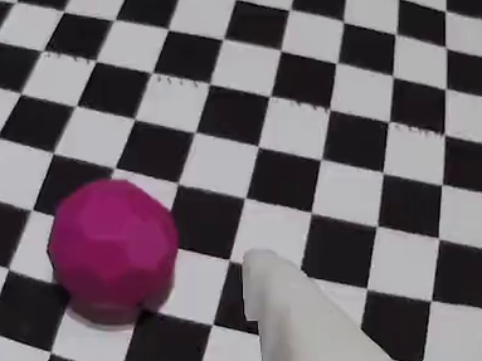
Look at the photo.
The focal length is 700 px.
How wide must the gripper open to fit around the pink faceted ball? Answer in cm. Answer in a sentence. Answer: The real-world width of the pink faceted ball is close to 3.2 cm.
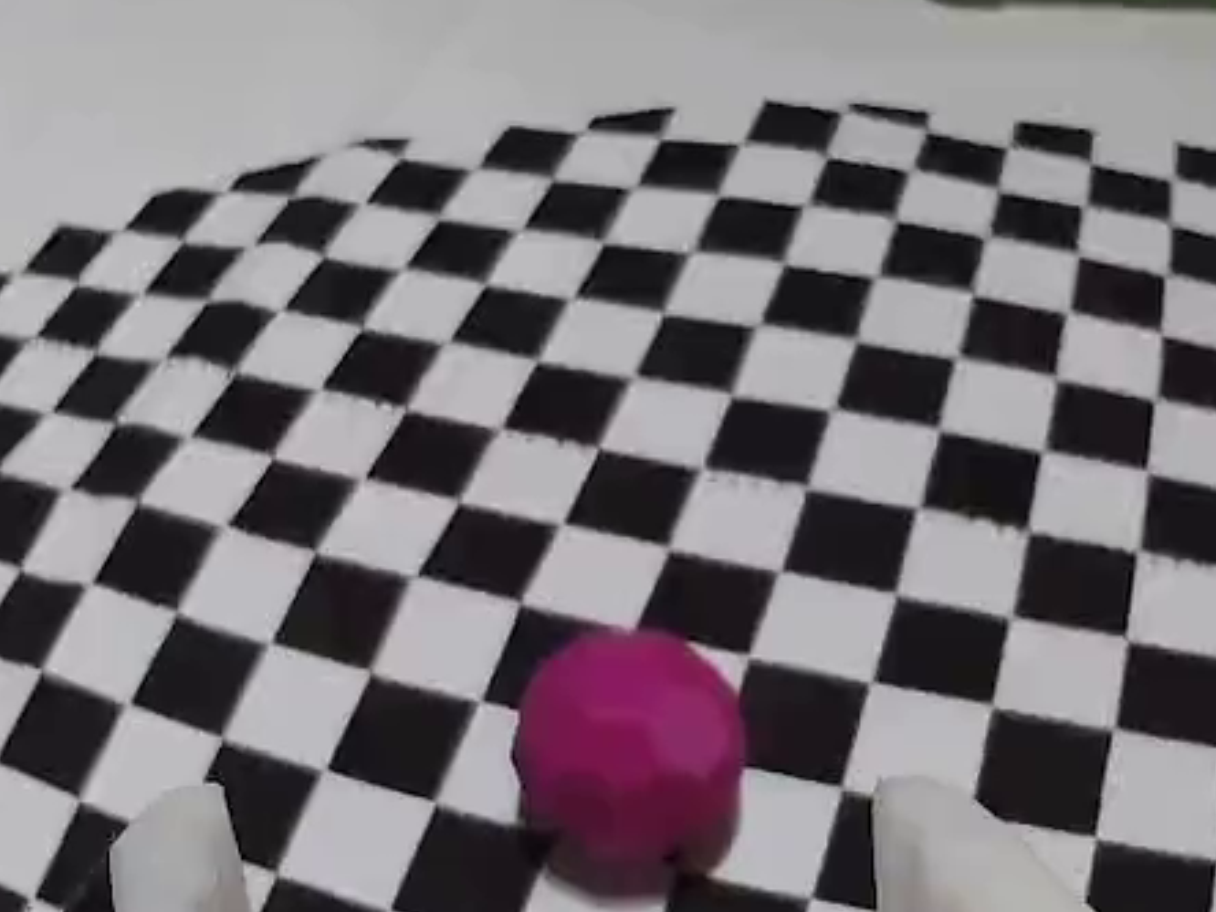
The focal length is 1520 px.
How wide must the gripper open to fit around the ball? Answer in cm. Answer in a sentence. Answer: The real-world width of the ball is close to 3.2 cm.
